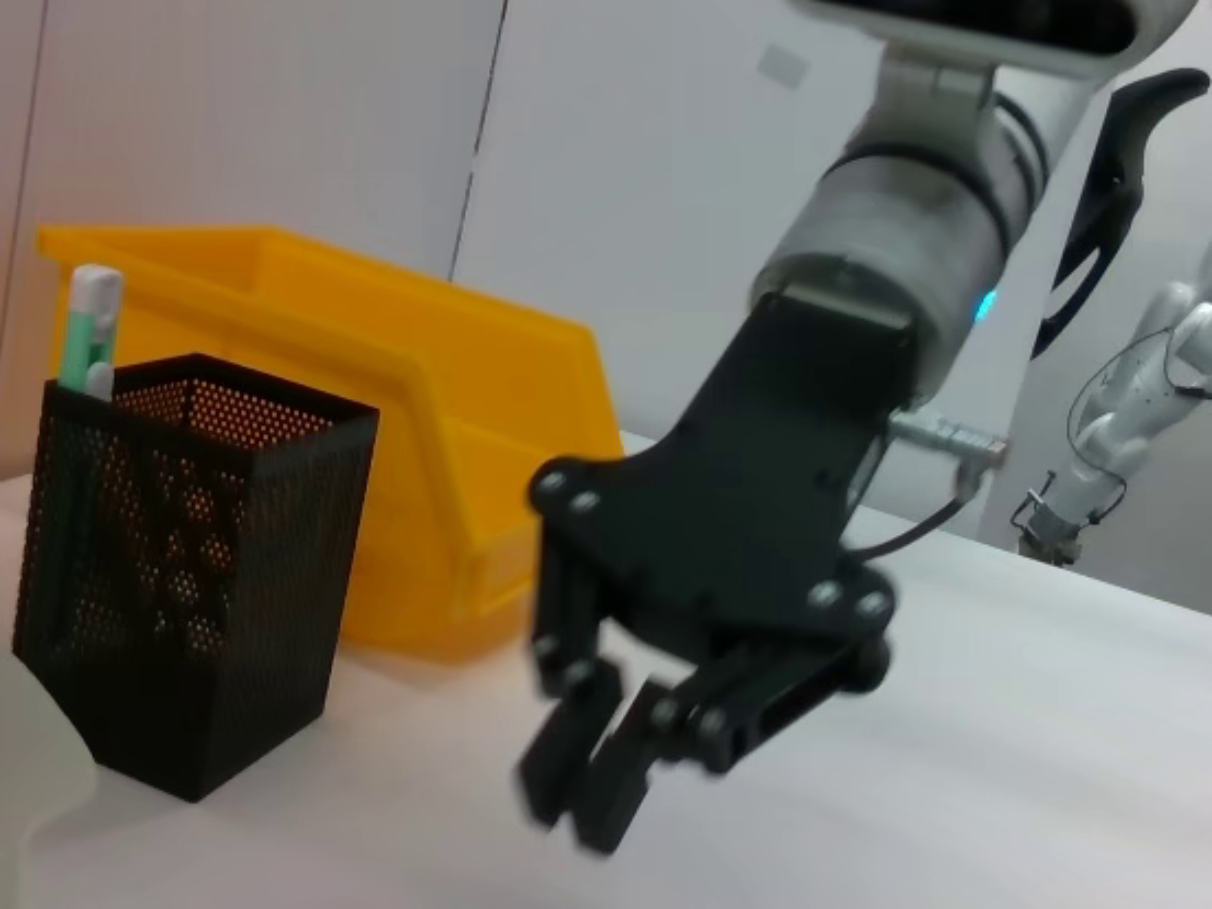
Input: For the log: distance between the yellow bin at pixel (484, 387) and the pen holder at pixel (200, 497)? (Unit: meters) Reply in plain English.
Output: The distance from the yellow bin at pixel (484, 387) to the pen holder at pixel (200, 497) is 0.238 meters.
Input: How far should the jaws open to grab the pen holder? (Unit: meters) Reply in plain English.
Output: The physical width of the pen holder comes out to 0.094 meters.
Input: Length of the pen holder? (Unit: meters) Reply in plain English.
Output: The true length of the pen holder, not its pixel size, is 0.134 meters.
